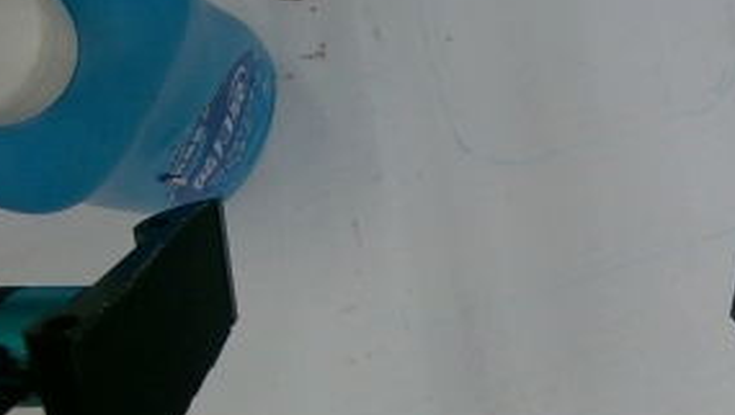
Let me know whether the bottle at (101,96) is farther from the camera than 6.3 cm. Yes.
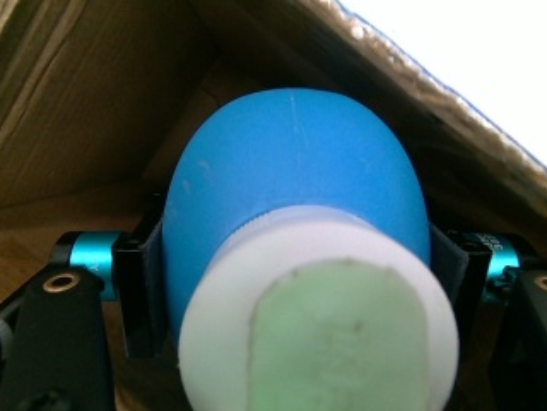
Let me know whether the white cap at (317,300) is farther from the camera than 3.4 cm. Yes.
